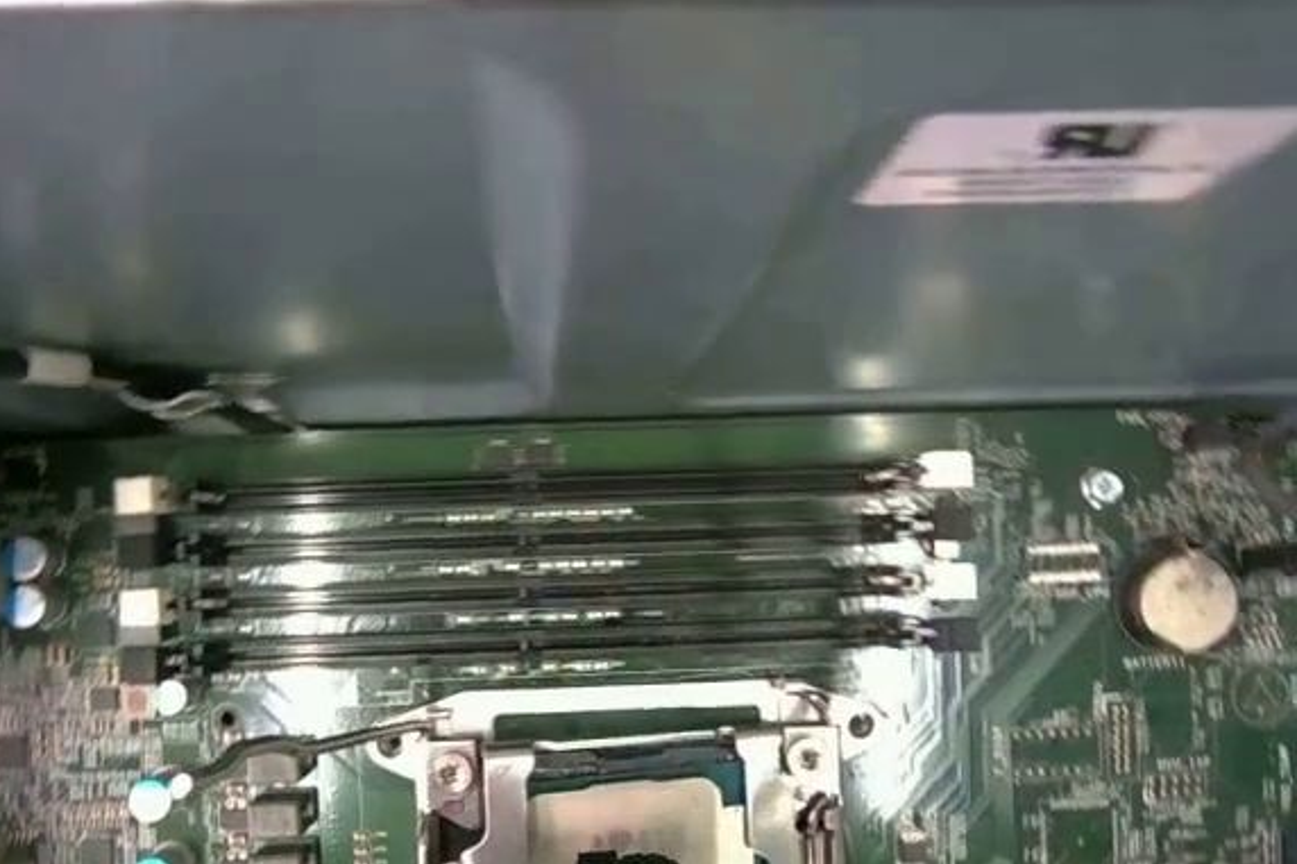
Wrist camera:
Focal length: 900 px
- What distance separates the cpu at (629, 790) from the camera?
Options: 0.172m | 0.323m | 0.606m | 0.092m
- 0.172m
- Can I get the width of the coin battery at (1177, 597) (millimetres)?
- 23mm.
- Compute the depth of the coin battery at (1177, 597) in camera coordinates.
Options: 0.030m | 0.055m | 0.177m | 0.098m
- 0.177m
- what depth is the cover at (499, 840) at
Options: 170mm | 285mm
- 170mm
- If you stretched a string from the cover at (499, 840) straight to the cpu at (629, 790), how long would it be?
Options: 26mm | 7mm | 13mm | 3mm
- 26mm
